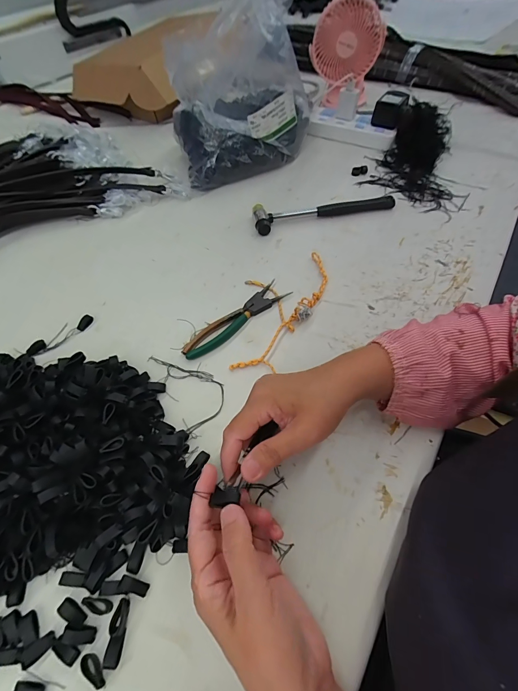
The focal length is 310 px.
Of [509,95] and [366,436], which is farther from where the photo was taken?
[509,95]

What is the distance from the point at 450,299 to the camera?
1.378 feet

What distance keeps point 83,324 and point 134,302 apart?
7.3cm

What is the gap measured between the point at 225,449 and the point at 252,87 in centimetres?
75.6

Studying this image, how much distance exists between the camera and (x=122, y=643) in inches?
9.48

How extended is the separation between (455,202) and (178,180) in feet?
1.659

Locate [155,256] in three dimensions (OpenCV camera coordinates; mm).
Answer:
(-165, -142, 499)

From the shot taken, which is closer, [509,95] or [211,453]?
[211,453]

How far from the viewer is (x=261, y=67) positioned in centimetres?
58.8

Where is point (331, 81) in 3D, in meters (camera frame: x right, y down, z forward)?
(0.170, -0.616, 0.733)

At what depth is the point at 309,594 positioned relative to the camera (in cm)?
25.1

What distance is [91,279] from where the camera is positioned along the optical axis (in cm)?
48.2

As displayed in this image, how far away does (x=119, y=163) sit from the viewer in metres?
0.626

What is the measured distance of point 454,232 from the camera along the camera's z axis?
1.629 feet

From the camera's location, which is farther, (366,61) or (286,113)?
(366,61)

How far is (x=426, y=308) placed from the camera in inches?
16.21

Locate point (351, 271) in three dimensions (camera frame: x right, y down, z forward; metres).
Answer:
(0.135, -0.108, 0.458)

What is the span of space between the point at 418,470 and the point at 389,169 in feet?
1.860

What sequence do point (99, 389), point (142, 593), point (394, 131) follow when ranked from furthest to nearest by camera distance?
point (394, 131) → point (99, 389) → point (142, 593)

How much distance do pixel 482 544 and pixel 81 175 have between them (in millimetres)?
743

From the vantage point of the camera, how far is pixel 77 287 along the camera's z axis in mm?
475

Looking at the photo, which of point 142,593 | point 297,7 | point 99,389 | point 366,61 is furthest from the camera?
point 297,7

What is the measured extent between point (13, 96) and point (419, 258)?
114.8 cm
